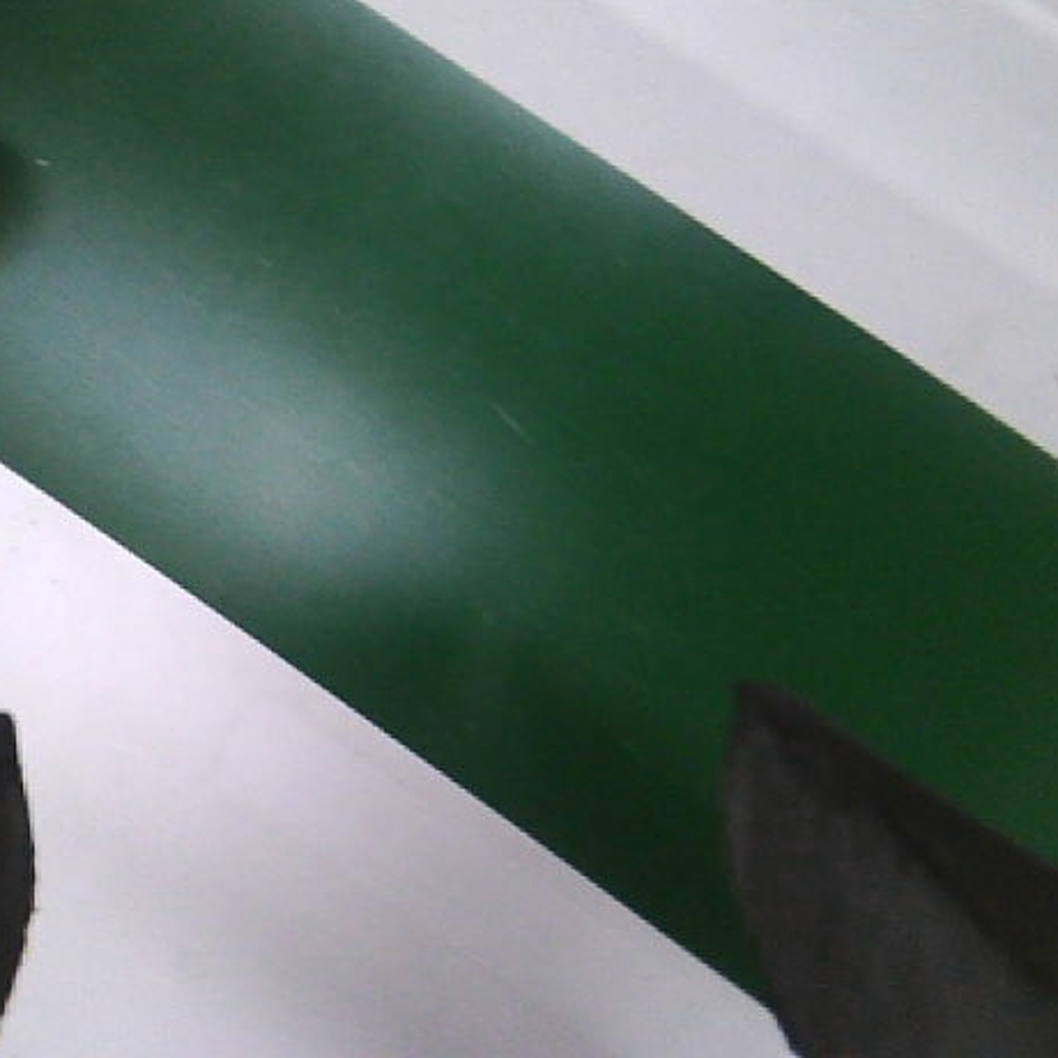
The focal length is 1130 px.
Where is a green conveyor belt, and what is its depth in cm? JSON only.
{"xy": [497, 442], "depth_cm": 27.9}
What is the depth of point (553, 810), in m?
0.27
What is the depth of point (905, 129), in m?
0.37
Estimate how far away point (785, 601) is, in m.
0.28
